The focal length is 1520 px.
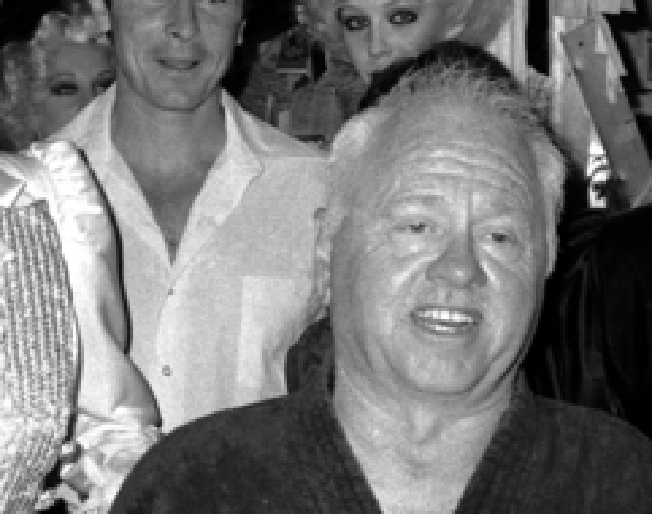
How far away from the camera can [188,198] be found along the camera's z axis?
3.20 meters

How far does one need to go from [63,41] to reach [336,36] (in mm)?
1118

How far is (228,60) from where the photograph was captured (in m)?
3.22

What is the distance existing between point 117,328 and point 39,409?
228 mm

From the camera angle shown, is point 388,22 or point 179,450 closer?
point 179,450

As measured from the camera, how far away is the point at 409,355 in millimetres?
1790

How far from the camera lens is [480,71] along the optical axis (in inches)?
78.7

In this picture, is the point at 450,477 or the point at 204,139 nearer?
the point at 450,477

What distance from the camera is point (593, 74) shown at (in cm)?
399

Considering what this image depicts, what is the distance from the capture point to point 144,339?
10.1 ft

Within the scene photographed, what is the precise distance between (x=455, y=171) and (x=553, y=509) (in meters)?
0.42

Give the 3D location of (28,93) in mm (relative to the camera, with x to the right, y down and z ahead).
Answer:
(-817, -450, 4176)

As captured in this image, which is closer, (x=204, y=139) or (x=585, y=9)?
(x=204, y=139)

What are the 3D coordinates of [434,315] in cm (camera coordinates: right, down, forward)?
(13, 7, 179)

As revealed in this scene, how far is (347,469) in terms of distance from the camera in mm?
1793

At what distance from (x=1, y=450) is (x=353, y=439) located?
487 millimetres

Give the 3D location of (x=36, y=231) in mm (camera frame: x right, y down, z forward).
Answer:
(-414, -37, 2171)

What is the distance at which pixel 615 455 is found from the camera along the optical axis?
6.13ft

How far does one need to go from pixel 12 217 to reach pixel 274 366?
983 millimetres

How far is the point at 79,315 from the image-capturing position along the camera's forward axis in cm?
219

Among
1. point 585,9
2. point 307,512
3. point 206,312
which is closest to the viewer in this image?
point 307,512

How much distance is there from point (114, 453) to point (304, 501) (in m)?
0.43

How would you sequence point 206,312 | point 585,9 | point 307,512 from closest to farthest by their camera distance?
1. point 307,512
2. point 206,312
3. point 585,9
